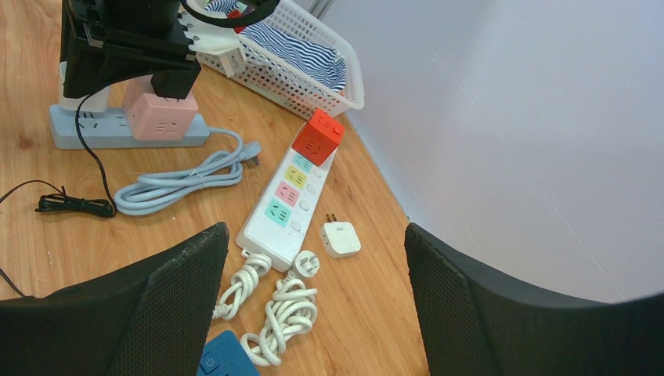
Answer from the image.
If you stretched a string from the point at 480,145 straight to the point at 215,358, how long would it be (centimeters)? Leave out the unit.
57
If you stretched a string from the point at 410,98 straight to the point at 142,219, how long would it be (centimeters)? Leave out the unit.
57
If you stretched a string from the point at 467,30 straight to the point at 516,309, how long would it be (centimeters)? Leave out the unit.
70
